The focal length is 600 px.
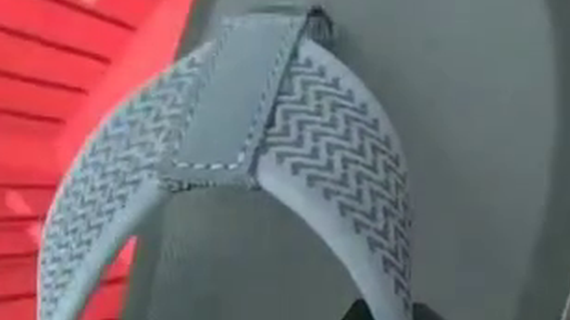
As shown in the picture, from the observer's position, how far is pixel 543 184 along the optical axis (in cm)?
13.7

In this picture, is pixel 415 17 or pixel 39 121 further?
pixel 39 121

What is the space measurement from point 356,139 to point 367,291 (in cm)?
2.7

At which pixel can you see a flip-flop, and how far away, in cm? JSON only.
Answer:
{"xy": [358, 100], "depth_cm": 10.4}

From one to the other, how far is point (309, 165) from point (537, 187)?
73mm

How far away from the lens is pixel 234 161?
0.292 ft

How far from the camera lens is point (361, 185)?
93 millimetres

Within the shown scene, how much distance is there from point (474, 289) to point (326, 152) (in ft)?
0.225

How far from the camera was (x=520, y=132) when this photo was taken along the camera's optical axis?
0.140 m

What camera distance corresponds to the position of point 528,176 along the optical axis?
0.454 feet

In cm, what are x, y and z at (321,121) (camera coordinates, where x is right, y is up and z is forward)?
(0.6, 0.6, 9.8)

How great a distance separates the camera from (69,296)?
94 mm

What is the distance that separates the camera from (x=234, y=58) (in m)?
0.104

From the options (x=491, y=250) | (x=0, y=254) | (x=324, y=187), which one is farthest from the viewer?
(x=0, y=254)

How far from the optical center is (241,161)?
89 millimetres

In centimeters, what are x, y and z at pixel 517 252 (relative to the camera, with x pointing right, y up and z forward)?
(5.5, -2.2, 13.7)

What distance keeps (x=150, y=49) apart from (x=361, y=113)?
39.0 centimetres

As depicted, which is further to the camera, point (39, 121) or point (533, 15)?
point (39, 121)
